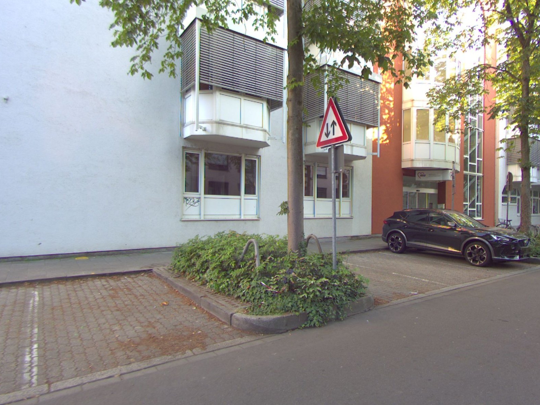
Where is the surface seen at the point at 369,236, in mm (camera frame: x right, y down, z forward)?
(4402, 1451, 14610)

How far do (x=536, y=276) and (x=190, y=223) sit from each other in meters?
9.14

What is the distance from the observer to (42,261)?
7.93 m

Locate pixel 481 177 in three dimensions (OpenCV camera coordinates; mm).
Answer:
(14131, -1603, 21756)

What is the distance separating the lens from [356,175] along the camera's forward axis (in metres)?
14.5

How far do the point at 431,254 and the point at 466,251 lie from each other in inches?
49.5

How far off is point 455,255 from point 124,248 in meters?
10.0

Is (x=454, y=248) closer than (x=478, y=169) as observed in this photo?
Yes

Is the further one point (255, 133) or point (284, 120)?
point (255, 133)

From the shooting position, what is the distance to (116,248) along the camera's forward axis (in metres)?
9.24

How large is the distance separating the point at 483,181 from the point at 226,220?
19337mm

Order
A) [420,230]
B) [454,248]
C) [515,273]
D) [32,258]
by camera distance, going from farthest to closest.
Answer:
[420,230], [454,248], [32,258], [515,273]

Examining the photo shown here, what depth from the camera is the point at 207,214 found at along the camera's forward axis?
1081cm

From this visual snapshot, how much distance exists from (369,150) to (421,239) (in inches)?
168

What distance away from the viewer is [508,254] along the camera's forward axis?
8.74m

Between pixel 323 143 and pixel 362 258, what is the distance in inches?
207

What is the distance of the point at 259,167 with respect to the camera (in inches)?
463

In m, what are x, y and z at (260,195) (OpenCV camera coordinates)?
(-0.32, -0.24, 11.81)

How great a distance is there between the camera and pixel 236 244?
6.13 m

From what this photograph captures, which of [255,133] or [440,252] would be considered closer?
[255,133]

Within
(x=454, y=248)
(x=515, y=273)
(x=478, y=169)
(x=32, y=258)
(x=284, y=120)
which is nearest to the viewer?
(x=284, y=120)

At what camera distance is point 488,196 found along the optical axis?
22.4 metres

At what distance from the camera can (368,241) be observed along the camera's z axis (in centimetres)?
1298
